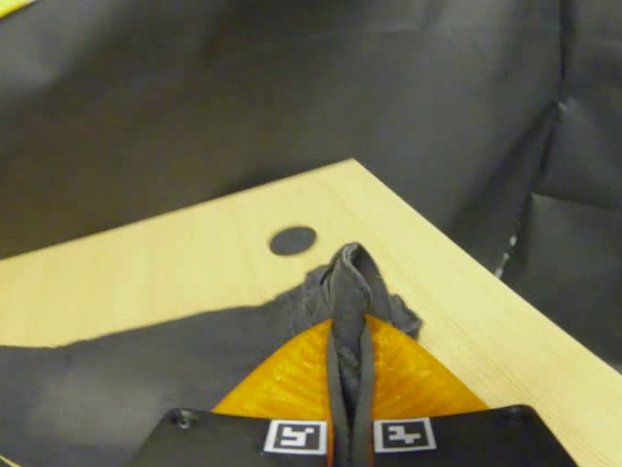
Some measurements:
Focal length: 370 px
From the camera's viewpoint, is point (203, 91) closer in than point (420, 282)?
no
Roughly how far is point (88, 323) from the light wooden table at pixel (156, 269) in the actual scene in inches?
3.6 inches
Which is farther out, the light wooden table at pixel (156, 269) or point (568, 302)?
point (568, 302)
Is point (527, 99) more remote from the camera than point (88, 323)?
yes
